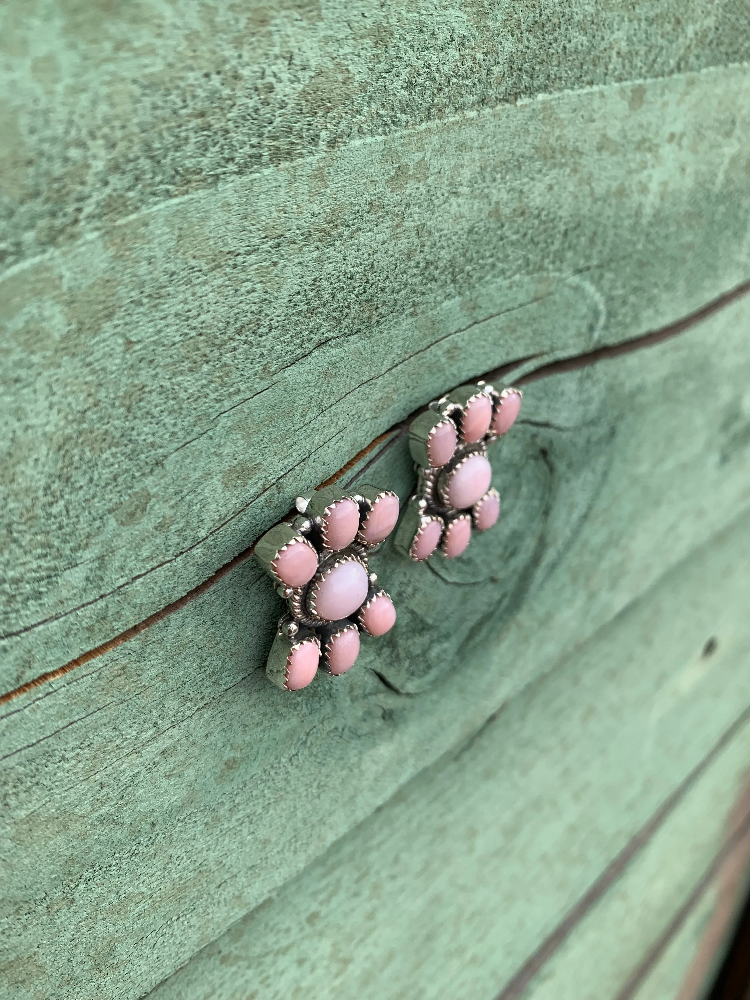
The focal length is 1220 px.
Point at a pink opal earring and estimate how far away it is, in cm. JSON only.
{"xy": [327, 582], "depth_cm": 14.0}
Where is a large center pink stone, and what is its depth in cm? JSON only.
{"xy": [340, 591], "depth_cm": 14.1}
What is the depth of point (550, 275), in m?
0.160
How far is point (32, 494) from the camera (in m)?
0.116
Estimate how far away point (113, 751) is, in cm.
13.5
